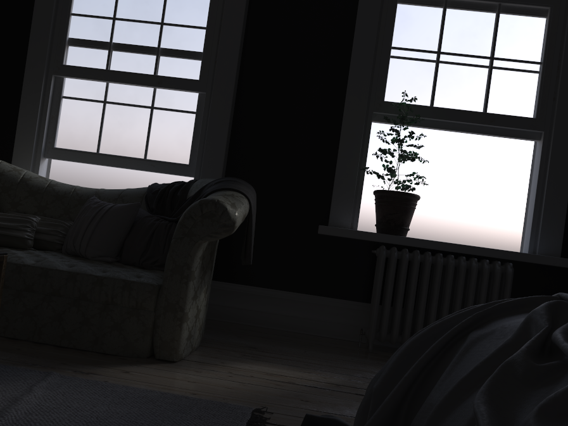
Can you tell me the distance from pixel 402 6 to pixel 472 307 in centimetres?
324

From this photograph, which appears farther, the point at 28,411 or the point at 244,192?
the point at 244,192

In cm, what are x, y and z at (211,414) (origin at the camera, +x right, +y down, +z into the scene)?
(-30, 84, 231)

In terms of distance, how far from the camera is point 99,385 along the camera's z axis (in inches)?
98.1

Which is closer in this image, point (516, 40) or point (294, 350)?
point (294, 350)

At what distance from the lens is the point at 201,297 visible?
134 inches

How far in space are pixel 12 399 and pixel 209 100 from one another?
3.15 meters

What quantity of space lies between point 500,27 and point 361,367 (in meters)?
2.98

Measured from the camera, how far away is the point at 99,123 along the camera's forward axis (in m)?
4.89

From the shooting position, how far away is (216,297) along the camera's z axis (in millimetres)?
4756

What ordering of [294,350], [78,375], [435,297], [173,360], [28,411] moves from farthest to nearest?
[435,297] > [294,350] > [173,360] > [78,375] > [28,411]

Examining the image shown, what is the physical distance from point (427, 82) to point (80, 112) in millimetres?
2973

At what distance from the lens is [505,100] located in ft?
15.2

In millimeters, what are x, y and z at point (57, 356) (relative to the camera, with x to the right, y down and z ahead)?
(-1186, 752, 2890)

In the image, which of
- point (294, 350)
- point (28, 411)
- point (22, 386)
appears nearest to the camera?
point (28, 411)

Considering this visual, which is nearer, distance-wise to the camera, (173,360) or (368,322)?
(173,360)

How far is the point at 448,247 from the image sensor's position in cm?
438

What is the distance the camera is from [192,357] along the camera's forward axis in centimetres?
329

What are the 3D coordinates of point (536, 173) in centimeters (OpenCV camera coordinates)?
(204, -32, 461)

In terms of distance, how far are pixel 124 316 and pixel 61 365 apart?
1.55ft

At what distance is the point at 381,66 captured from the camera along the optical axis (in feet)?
15.3

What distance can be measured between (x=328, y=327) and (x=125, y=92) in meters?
2.67

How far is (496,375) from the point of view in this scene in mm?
1376
